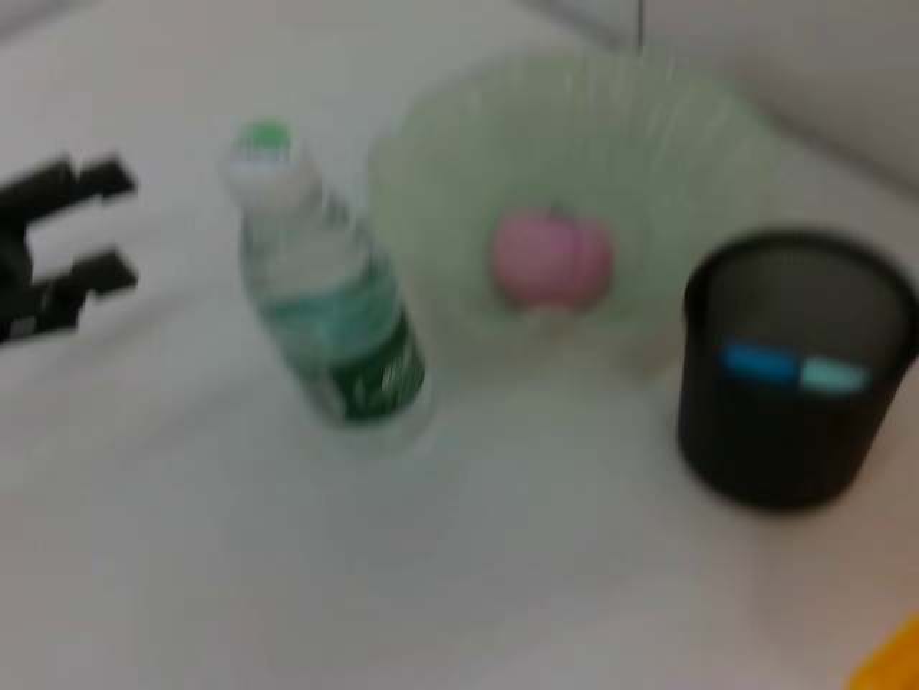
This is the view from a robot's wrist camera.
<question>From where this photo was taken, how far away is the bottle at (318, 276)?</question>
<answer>approx. 13.1 inches</answer>
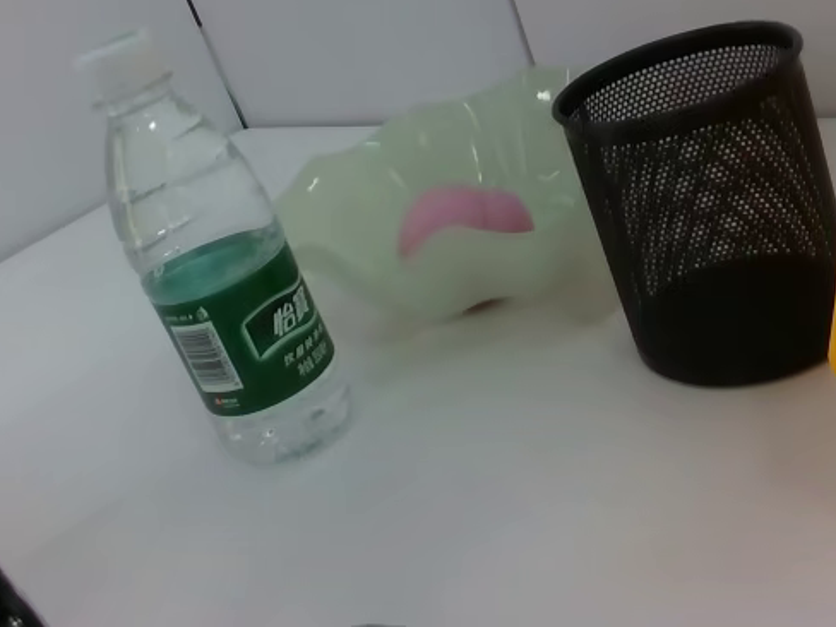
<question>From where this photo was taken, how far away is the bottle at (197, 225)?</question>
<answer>approx. 15.4 inches</answer>
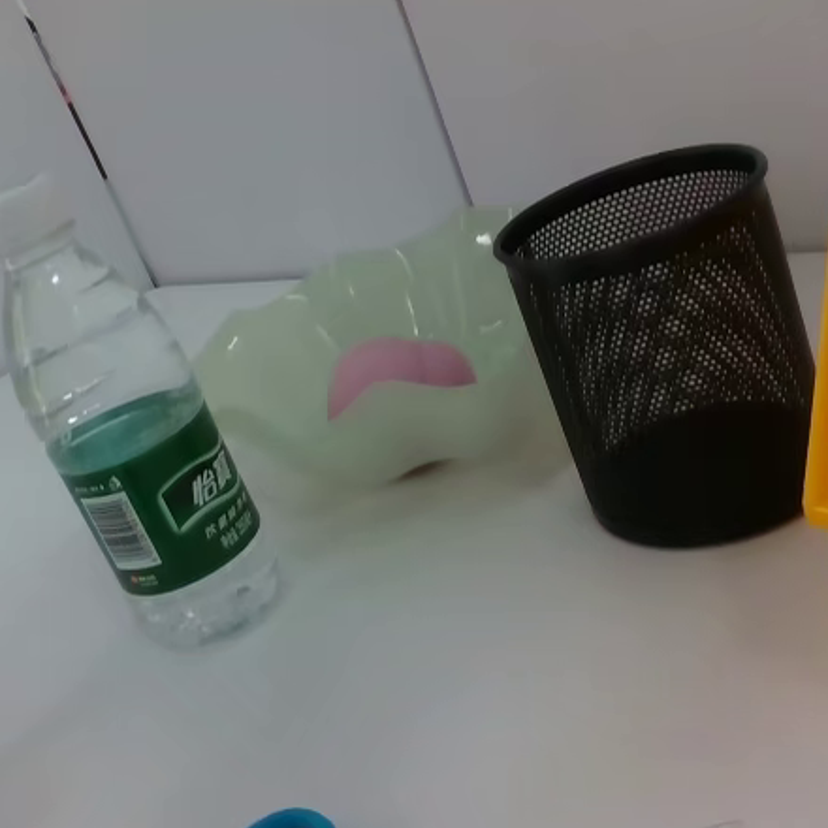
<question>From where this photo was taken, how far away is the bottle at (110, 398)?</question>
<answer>approx. 15.4 inches</answer>
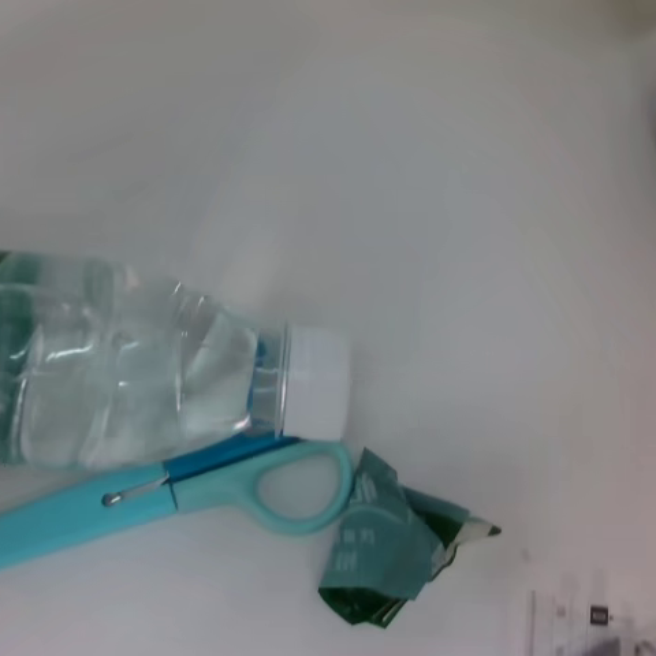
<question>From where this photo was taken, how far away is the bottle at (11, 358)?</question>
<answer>approx. 8.3 inches</answer>
